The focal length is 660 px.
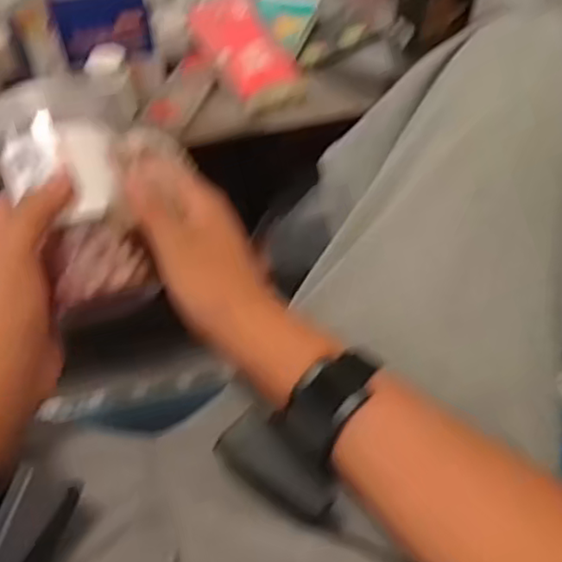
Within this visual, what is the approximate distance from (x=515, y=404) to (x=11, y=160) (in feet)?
1.16

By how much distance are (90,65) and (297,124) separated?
22.2cm

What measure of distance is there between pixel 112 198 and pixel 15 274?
0.253ft

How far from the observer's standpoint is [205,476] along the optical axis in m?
0.39

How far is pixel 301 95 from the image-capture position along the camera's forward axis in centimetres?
73.7

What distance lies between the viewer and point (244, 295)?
393mm

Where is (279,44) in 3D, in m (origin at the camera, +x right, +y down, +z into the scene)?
(-0.002, -0.274, 0.764)

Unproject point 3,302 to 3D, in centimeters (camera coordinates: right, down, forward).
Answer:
(-15.6, 1.2, 37.0)

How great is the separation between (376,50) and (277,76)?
0.12 m

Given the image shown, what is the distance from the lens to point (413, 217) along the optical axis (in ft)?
1.45

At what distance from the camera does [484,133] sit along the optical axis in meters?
0.44

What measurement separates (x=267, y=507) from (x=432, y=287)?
0.563 ft

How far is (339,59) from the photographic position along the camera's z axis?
30.29 inches

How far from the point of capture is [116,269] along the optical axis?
0.41m

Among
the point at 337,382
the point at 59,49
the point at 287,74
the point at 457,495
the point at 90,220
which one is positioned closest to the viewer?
the point at 457,495

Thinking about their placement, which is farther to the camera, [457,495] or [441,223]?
[441,223]

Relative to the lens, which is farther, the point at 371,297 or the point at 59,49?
the point at 59,49

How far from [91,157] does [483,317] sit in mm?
270

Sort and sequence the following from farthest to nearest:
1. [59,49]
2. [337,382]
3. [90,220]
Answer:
1. [59,49]
2. [90,220]
3. [337,382]

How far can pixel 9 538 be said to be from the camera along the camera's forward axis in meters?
0.33

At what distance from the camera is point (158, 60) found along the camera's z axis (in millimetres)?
747

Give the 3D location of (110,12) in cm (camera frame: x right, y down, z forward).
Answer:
(-16.8, -26.5, 65.3)
